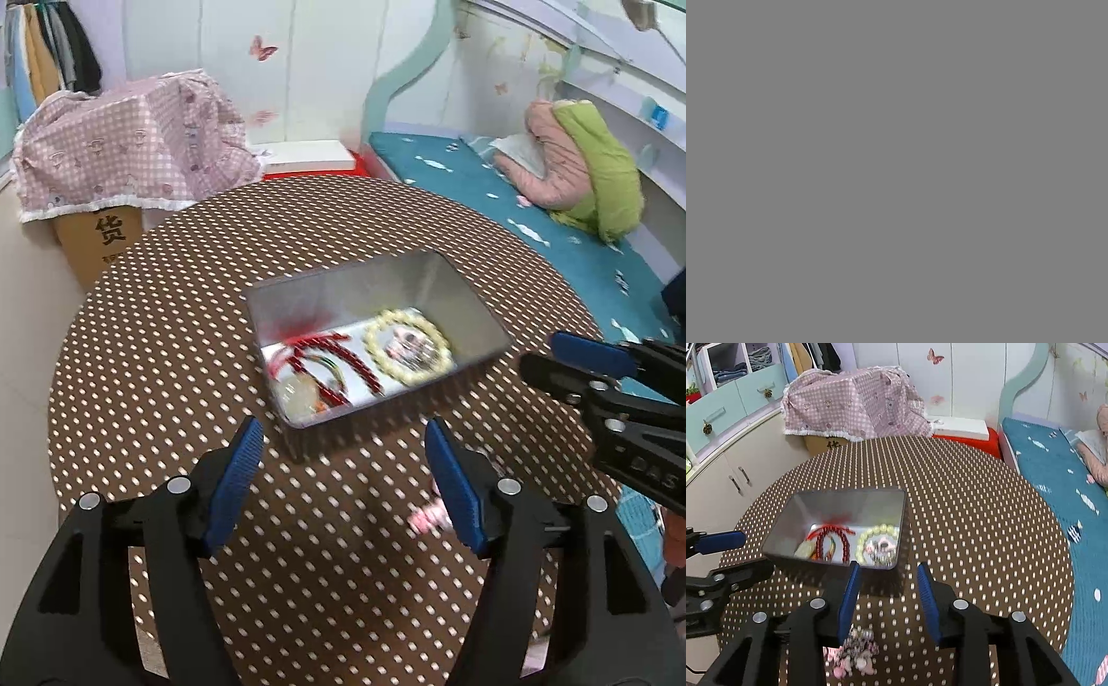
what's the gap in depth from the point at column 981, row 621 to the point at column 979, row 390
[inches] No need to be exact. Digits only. 43
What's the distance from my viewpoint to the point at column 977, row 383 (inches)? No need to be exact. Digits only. 44
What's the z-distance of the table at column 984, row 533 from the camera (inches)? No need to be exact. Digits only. 9
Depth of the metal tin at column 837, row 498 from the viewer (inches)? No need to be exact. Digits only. 9
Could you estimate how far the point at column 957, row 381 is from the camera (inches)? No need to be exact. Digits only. 46
